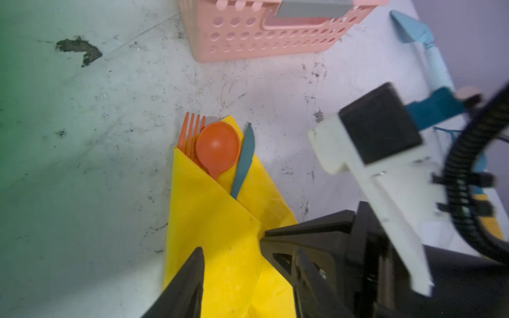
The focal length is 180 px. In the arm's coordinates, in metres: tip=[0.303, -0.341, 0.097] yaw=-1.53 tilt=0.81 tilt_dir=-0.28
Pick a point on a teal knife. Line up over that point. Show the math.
Teal knife: at (248, 146)
Going straight down, the gripper lands at: (224, 242)
Offset right in the picture ≈ 0.024 m
Offset up in the picture ≈ 0.086 m
Picture right, in the arm's axes = (cos(yaw), sin(yaw)) = (cos(-1.53), sin(-1.53)) = (0.041, -0.999)
Picture up, in the arm's axes = (-sin(yaw), cos(yaw)) = (0.999, 0.041)
Move = offset right × picture right + offset up × picture up = 0.024 × (0.041, -0.999) + 0.086 × (0.999, 0.041) = (0.087, -0.020) m
Target = tip + move = (0.303, -0.341) + (0.087, -0.020) = (0.390, -0.361) m
Length of the move = √(0.087² + (-0.020)²) = 0.089 m
Already lined up (within 0.02 m)? 0.089 ≥ 0.02, so no
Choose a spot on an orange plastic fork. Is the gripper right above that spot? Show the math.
Orange plastic fork: at (186, 142)
Going straight down, the gripper lands at: (224, 242)
Offset right in the picture ≈ -0.038 m
Offset up in the picture ≈ 0.083 m
Picture right, in the arm's axes = (cos(yaw), sin(yaw)) = (cos(-1.53), sin(-1.53)) = (0.041, -0.999)
Picture up, in the arm's axes = (-sin(yaw), cos(yaw)) = (0.999, 0.041)
Move = offset right × picture right + offset up × picture up = -0.038 × (0.041, -0.999) + 0.083 × (0.999, 0.041) = (0.081, 0.041) m
Target = tip + move = (0.303, -0.341) + (0.081, 0.041) = (0.384, -0.300) m
Length of the move = √(0.081² + 0.041²) = 0.091 m
Lined up (within 0.02 m)? 0.091 ≥ 0.02, so no
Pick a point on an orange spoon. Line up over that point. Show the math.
Orange spoon: at (218, 142)
Going straight down, the gripper lands at: (224, 242)
Offset right in the picture ≈ -0.009 m
Offset up in the picture ≈ 0.082 m
Picture right, in the arm's axes = (cos(yaw), sin(yaw)) = (cos(-1.53), sin(-1.53)) = (0.041, -0.999)
Picture up, in the arm's axes = (-sin(yaw), cos(yaw)) = (0.999, 0.041)
Move = offset right × picture right + offset up × picture up = -0.009 × (0.041, -0.999) + 0.082 × (0.999, 0.041) = (0.082, 0.012) m
Target = tip + move = (0.303, -0.341) + (0.082, 0.012) = (0.385, -0.329) m
Length of the move = √(0.082² + 0.012²) = 0.083 m
Already lined up (within 0.02 m)? 0.083 ≥ 0.02, so no
